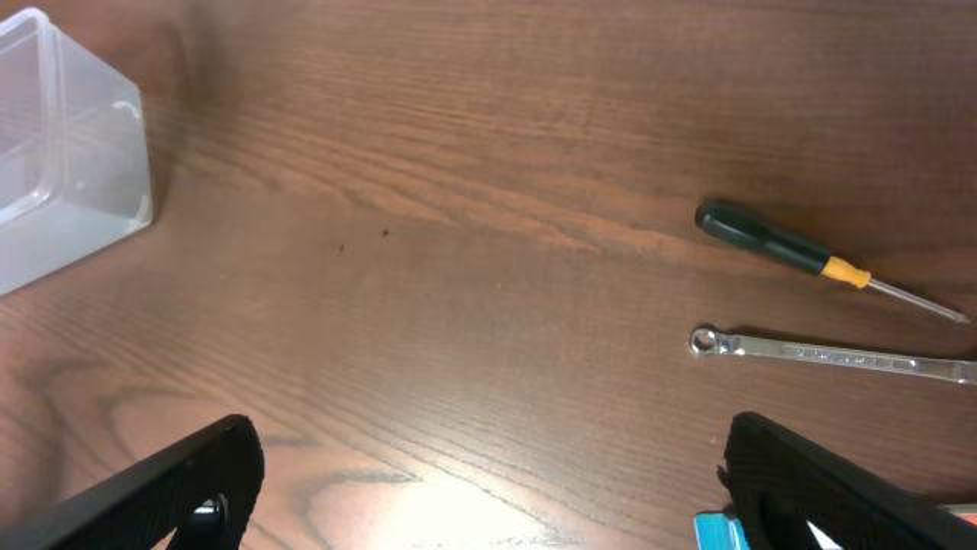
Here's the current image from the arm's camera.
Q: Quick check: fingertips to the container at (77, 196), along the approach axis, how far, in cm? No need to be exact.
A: Approx. 29 cm.
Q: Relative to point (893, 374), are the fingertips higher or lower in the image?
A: Lower.
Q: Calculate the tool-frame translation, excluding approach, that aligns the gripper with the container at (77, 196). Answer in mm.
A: 316 mm to the left, 32 mm down.
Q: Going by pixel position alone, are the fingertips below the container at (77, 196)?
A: Yes.
